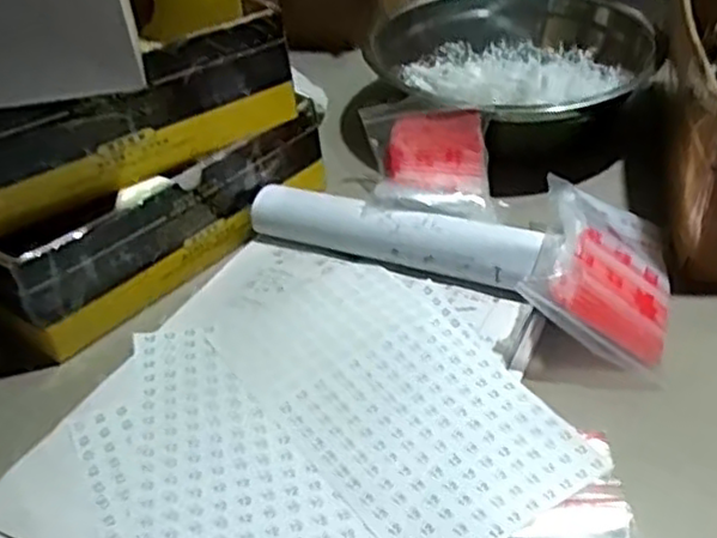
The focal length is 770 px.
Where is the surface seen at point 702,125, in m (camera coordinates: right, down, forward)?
(0.215, -0.089, 0.473)

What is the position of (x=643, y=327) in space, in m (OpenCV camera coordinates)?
(0.171, 0.035, 0.445)

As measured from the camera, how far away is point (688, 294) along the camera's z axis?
0.500 m

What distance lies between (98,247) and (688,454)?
36.2cm

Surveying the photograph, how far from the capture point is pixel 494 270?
1.611 ft

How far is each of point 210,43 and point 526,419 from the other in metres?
0.297

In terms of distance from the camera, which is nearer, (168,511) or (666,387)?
(168,511)

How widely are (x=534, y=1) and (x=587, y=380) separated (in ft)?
1.240

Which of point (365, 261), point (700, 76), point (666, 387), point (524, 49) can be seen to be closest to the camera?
point (666, 387)

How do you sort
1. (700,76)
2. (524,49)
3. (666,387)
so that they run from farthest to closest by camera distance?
1. (524,49)
2. (700,76)
3. (666,387)

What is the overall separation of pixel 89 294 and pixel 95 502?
14.4cm

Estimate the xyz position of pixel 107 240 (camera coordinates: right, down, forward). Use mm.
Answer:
(-147, -14, 491)

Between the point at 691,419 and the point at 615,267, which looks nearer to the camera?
the point at 691,419

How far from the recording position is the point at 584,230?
1.561 ft

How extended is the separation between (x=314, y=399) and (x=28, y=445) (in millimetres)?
157

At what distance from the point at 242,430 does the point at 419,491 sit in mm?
111

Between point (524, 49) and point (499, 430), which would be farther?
point (524, 49)

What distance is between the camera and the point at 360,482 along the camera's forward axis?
0.393m

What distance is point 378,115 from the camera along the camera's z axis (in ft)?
2.012

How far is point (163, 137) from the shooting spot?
0.515 m

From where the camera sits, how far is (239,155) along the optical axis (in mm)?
555

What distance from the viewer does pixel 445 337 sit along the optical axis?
18.41 inches

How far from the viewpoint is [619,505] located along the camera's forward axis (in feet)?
1.200
